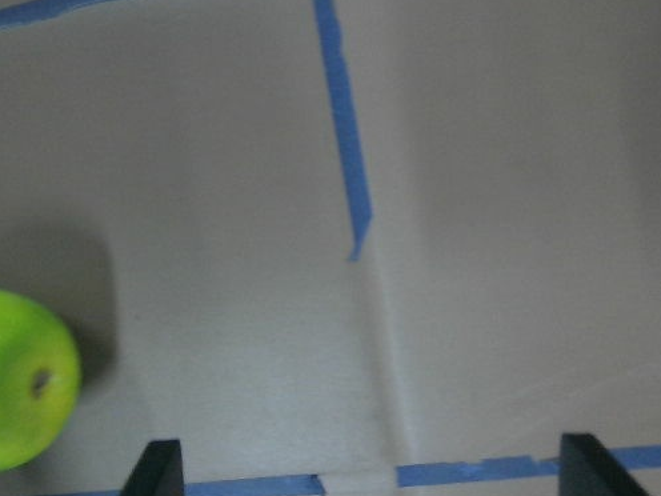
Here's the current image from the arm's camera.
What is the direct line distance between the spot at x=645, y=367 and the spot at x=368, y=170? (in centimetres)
14.0 centimetres
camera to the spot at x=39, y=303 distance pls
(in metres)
0.306 metres
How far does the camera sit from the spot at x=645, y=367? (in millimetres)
257 millimetres
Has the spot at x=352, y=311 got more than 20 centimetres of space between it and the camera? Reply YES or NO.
YES
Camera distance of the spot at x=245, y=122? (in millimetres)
273 millimetres
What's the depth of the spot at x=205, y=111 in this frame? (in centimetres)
27.6 centimetres
